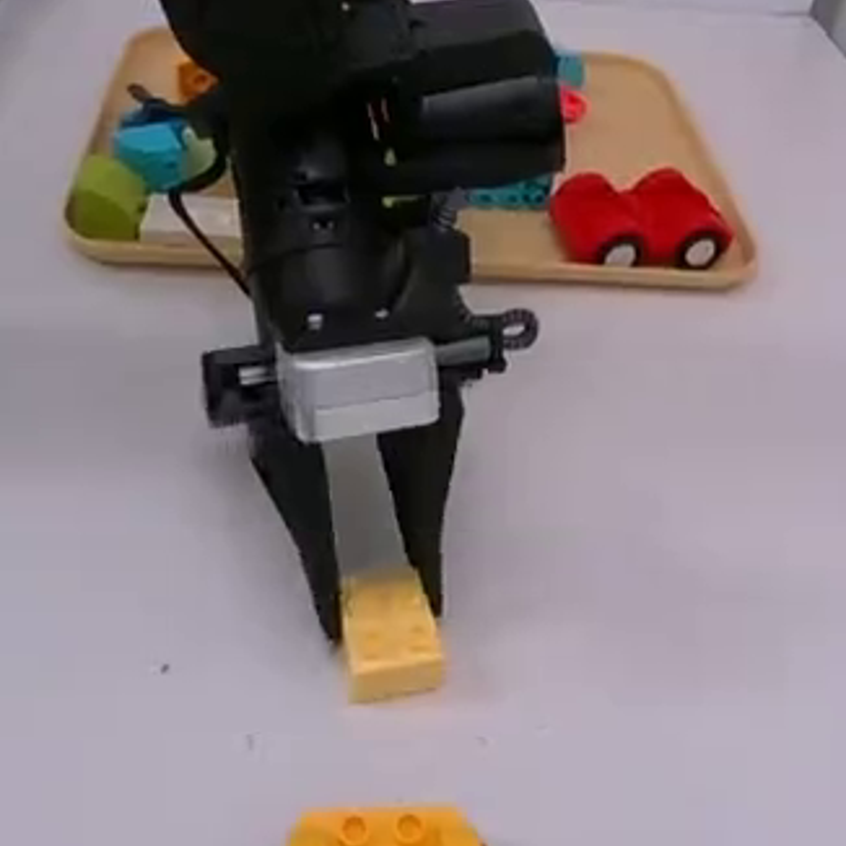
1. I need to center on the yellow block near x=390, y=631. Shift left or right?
left
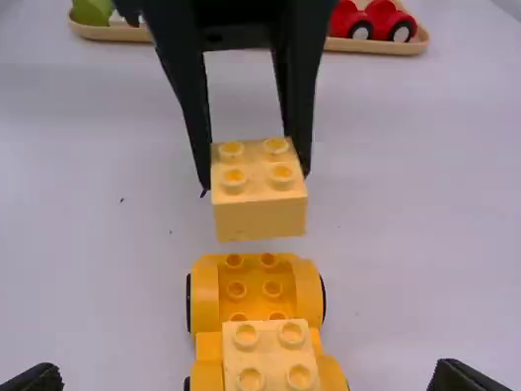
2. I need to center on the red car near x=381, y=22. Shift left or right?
right
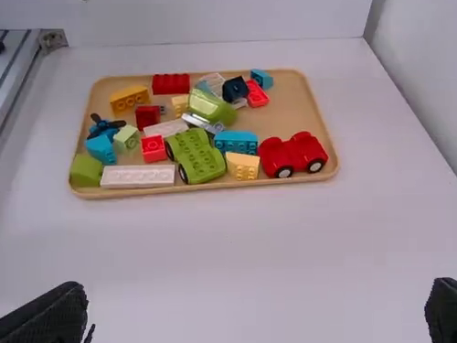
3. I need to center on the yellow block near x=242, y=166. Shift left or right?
left
